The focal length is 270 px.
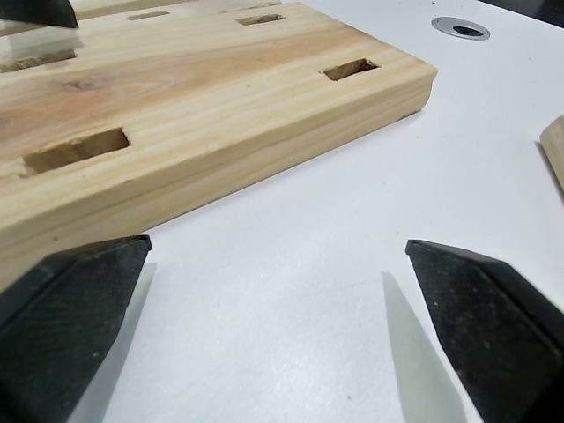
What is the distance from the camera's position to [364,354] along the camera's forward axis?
9.0cm

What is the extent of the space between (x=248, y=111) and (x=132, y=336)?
103 mm

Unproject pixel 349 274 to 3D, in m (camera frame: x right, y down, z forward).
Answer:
(0.027, 0.019, 0.107)

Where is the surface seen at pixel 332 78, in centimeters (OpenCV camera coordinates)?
(3.0, -8.7, 15.8)

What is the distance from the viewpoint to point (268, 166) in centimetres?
13.1

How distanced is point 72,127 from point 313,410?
138 mm

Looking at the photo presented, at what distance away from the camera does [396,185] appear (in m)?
0.137

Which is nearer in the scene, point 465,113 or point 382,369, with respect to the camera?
point 382,369

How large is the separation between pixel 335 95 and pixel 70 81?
0.434 feet

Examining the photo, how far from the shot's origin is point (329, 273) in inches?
4.22

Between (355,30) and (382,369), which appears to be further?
(355,30)

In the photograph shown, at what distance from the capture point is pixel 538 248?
0.382 feet

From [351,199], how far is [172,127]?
87 mm

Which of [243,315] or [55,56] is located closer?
[243,315]

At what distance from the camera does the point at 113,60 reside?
0.481 ft

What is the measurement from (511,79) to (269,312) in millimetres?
266

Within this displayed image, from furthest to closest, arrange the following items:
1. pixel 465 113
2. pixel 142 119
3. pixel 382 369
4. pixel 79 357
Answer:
pixel 465 113 > pixel 142 119 > pixel 382 369 > pixel 79 357

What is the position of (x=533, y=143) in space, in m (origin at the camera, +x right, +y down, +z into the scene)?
(0.155, -0.051, 0.162)

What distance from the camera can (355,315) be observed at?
98mm

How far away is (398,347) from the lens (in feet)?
0.302

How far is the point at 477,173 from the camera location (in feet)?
0.471

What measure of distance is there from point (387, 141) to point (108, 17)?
211mm

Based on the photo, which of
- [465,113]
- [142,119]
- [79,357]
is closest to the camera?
[79,357]
